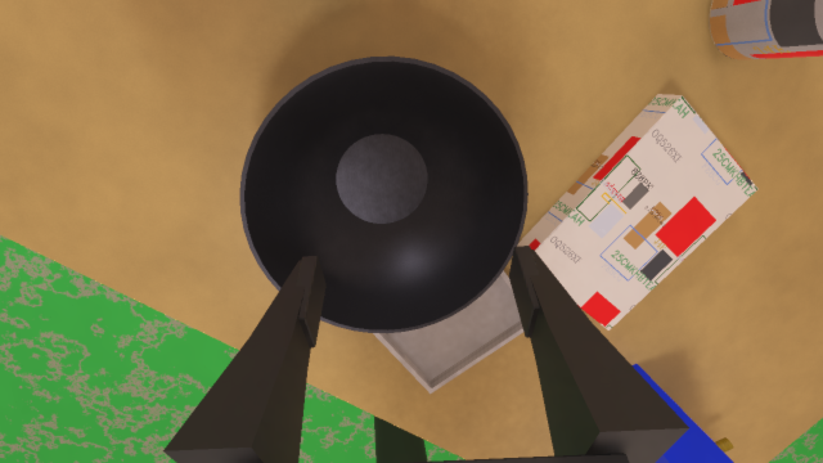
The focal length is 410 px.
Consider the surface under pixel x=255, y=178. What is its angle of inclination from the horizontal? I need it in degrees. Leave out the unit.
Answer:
82
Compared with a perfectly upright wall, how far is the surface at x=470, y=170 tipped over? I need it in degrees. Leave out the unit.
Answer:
40
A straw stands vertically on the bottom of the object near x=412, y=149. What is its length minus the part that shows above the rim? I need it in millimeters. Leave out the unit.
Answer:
72
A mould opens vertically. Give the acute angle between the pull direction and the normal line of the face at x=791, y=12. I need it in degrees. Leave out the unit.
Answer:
90
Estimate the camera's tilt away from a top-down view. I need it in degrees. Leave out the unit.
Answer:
22
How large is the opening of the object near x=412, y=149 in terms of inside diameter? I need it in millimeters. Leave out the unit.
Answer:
150
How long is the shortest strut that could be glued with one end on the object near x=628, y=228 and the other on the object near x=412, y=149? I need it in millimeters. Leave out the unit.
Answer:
49
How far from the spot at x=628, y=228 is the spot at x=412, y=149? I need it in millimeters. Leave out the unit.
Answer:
169
